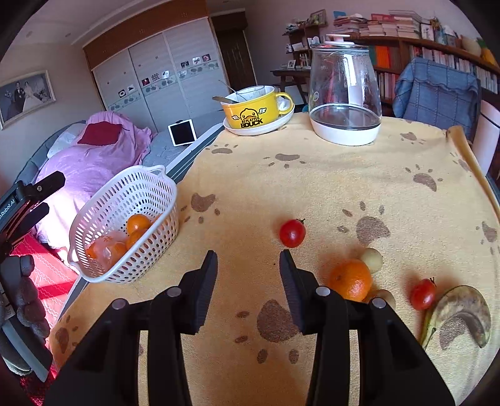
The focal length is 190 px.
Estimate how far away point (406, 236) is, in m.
0.162
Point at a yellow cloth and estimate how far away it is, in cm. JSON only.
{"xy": [351, 190], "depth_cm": 22.9}
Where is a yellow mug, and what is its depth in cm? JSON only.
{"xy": [261, 110], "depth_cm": 37.9}
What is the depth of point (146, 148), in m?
1.735
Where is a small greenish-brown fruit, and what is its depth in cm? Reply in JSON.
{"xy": [372, 258], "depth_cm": 14.2}
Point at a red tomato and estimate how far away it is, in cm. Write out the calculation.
Pixel: (292, 231)
Opposite edges: (290, 220), (294, 247)
Span in the image = sqrt((294 - 290)^2 + (247 - 220)^2) = 27 px
Actual span: about 2.8 cm
Depth = focal length * actual span / span in the image = 190 * 2.8 / 27 = 19.7 cm
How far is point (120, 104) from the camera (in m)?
2.637
